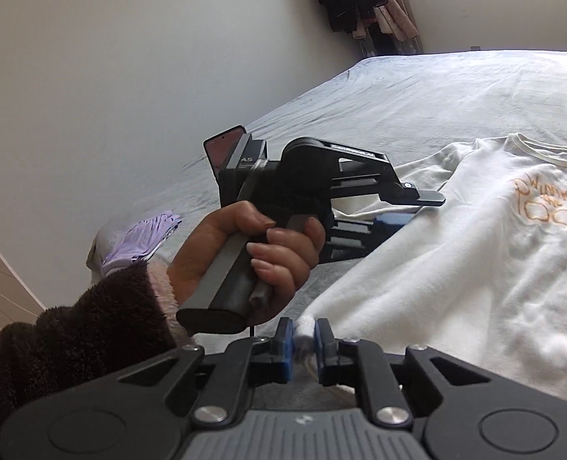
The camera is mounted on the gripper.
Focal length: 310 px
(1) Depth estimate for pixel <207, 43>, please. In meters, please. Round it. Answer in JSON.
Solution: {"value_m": 1.64}
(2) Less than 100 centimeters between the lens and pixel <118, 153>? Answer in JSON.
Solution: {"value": false}
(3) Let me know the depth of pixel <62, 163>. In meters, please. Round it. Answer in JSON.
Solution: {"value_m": 1.29}
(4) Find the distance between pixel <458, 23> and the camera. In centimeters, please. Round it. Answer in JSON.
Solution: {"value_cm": 177}
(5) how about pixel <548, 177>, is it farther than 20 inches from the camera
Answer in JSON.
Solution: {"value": false}
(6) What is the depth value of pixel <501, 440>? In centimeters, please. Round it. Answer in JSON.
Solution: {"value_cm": 4}
